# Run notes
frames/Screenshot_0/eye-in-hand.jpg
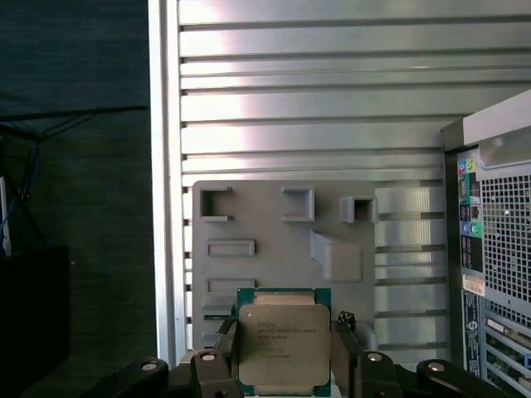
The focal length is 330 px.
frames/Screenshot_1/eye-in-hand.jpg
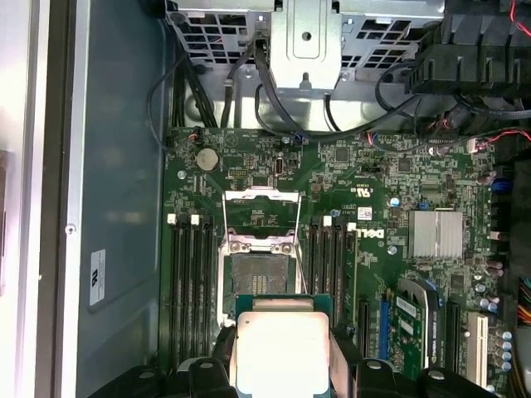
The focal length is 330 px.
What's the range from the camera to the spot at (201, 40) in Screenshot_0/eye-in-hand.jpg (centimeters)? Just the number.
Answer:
39.9
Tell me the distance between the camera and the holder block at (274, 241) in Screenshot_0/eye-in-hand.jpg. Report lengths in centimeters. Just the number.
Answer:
39.1
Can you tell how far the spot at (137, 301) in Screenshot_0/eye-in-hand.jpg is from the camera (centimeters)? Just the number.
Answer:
122.4
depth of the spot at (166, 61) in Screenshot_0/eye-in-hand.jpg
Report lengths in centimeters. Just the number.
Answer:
40.3
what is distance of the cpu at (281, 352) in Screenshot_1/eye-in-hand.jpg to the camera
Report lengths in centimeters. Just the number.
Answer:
15.2
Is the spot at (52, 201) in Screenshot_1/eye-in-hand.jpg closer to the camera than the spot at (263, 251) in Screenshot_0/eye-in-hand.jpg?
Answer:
Yes.
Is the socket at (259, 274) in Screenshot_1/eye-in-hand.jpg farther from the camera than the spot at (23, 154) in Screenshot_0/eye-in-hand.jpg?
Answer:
No.
